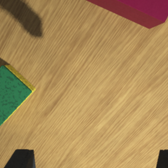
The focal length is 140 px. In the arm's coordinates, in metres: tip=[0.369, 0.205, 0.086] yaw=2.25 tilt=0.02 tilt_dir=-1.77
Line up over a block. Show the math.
Block: at (137, 7)
Where the gripper would land: (84, 96)
Error right in the image ≈ 0.061 m
Error up in the image ≈ 0.125 m
Image right, in the arm's axes = (cos(yaw), sin(yaw)) = (cos(2.25), sin(2.25)) = (-0.628, 0.778)
Image up, in the arm's axes = (-sin(yaw), cos(yaw)) = (-0.778, -0.628)
Move = error right · image right + error up · image up = 0.061 · (-0.628, 0.778) + 0.125 · (-0.778, -0.628) = (-0.136, -0.031) m
Target = tip + move = (0.369, 0.205) + (-0.136, -0.031) = (0.233, 0.174) m
Distance to move = √((-0.136)² + (-0.031)²) = 0.139 m
Lined up before moving (within 0.02 m)? 0.139 ≥ 0.02, so no
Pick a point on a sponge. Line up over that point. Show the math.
Sponge: at (2, 95)
Where the gripper would land: (84, 96)
Error right in the image ≈ -0.132 m
Error up in the image ≈ 0.009 m
Image right, in the arm's axes = (cos(yaw), sin(yaw)) = (cos(2.25), sin(2.25)) = (-0.628, 0.778)
Image up, in the arm's axes = (-sin(yaw), cos(yaw)) = (-0.778, -0.628)
Move = error right · image right + error up · image up = -0.132 · (-0.628, 0.778) + 0.009 · (-0.778, -0.628) = (0.076, -0.108) m
Target = tip + move = (0.369, 0.205) + (0.076, -0.108) = (0.445, 0.097) m
Distance to move = √(0.076² + (-0.108)²) = 0.132 m
Lined up before moving (within 0.02 m)? 0.132 ≥ 0.02, so no
